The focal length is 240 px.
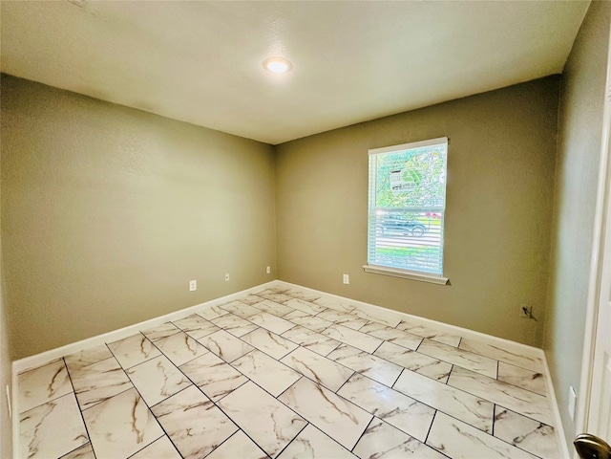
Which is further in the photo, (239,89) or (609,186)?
(239,89)

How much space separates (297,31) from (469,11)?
98 centimetres

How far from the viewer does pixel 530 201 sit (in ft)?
6.95

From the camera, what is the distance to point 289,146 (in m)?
3.92

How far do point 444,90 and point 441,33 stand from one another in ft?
2.78

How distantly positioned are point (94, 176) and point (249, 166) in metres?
1.90

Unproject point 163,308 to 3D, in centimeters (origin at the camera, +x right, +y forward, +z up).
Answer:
(-169, 289, -94)

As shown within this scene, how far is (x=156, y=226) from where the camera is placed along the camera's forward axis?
2.81 m

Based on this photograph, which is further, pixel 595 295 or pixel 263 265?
pixel 263 265

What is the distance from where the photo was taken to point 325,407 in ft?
5.33

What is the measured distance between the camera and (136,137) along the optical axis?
2625 mm

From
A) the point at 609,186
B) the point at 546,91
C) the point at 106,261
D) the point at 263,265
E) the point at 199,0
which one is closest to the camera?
the point at 609,186

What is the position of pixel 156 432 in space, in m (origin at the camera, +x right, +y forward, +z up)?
(-0.89, 1.45, -1.21)

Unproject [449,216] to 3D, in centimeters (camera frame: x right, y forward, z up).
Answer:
(150, 253, 13)

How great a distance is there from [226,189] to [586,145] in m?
3.41

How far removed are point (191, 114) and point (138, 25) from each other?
136 cm

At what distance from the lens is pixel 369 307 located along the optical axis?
10.4 feet

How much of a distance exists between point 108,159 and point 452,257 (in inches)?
144

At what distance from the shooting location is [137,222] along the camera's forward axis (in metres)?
2.67

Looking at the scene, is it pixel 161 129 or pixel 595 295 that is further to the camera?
pixel 161 129

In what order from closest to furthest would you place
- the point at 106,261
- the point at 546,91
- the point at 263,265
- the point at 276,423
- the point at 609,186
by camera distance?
the point at 609,186 < the point at 276,423 < the point at 546,91 < the point at 106,261 < the point at 263,265

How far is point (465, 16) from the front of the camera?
140 cm

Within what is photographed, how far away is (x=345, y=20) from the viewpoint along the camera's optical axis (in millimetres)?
1419
